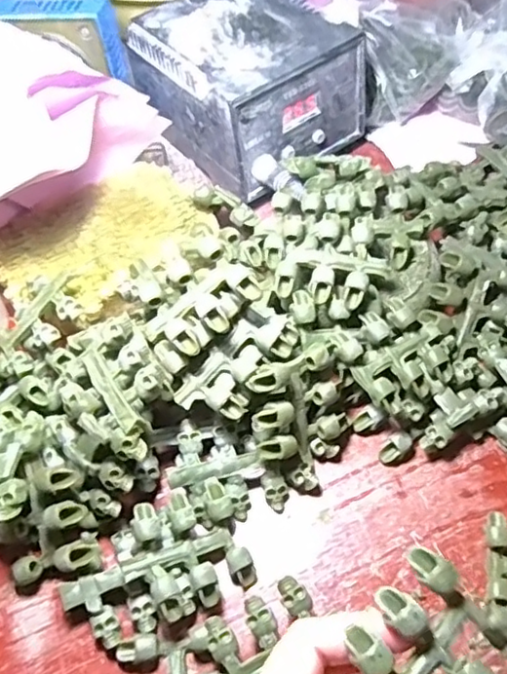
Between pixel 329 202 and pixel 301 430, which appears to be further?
pixel 329 202

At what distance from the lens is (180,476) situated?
0.32m

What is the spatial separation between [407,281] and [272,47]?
0.594ft

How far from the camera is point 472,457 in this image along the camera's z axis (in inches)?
13.49

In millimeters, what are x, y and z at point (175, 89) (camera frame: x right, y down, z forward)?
(-53, -171, 432)

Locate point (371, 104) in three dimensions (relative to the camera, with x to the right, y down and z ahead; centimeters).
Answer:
(9.1, -17.8, 47.3)

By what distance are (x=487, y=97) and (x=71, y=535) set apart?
1.323 ft

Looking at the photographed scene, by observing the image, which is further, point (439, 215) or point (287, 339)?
point (439, 215)

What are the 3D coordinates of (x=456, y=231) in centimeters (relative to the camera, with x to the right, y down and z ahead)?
(13.9, -7.2, 41.3)

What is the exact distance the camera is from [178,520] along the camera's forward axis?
1.013 ft

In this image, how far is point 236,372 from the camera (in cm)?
31.8

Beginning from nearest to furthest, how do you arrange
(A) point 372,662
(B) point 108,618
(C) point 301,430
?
1. (A) point 372,662
2. (B) point 108,618
3. (C) point 301,430

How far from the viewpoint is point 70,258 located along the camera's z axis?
1.282ft

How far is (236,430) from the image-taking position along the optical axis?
0.33 metres

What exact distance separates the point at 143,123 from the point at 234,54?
7.6cm

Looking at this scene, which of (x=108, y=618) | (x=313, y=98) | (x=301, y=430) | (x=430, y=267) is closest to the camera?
(x=108, y=618)

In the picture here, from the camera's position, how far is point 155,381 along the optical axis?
0.30 metres

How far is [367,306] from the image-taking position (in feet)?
1.14

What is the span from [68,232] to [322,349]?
0.19m

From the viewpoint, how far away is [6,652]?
304 millimetres

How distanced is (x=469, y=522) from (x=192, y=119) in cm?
31.9

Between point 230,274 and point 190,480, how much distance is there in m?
0.11
